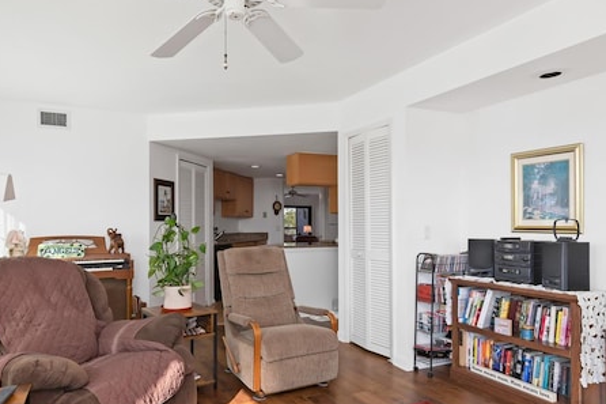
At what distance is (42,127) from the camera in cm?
424

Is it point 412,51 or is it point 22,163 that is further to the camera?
point 22,163

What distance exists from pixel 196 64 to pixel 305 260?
119 inches

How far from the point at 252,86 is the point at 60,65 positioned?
1.57 meters

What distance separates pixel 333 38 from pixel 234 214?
529cm

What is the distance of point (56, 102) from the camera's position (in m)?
4.25

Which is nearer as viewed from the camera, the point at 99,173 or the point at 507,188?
the point at 507,188

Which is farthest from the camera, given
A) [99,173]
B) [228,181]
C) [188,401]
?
[228,181]

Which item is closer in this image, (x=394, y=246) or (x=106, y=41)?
(x=106, y=41)

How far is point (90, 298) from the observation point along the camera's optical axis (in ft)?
8.64

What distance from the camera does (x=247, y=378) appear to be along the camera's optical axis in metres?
2.94

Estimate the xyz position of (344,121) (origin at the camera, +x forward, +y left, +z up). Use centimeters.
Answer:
(449, -41, 82)

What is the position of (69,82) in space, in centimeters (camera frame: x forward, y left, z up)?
(367, 205, 105)

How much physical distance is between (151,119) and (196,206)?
62.0 inches

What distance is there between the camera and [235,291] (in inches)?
129

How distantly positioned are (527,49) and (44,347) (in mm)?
3231

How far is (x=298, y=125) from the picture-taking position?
15.2 feet

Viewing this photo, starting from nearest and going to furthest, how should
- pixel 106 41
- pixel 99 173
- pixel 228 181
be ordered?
pixel 106 41 → pixel 99 173 → pixel 228 181

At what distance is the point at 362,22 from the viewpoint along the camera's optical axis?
2741 millimetres

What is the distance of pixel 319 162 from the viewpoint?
5728 mm

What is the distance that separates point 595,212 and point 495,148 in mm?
957

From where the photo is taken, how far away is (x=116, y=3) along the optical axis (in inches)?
94.2

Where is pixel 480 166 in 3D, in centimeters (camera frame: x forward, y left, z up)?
(382, -152, 30)
